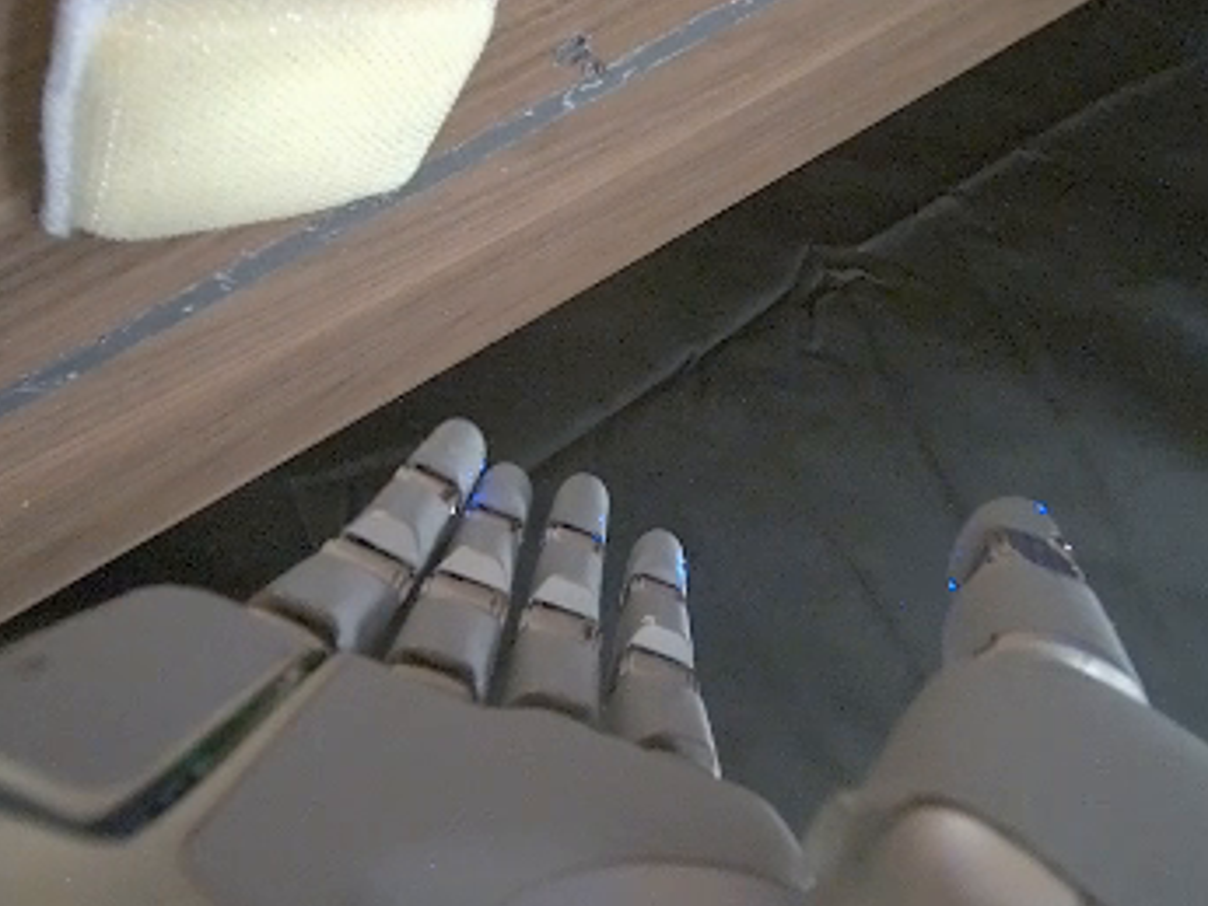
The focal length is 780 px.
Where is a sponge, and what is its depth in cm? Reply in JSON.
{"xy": [264, 89], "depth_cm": 17.8}
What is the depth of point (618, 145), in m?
0.366
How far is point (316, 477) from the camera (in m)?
0.526
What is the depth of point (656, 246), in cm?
55.9
